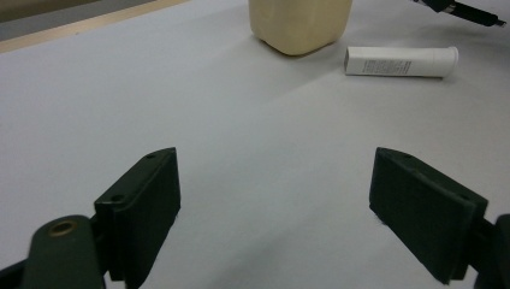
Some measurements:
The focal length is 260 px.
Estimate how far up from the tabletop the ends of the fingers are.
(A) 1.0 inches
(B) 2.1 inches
B
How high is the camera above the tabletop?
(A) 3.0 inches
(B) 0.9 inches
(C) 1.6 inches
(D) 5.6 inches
D
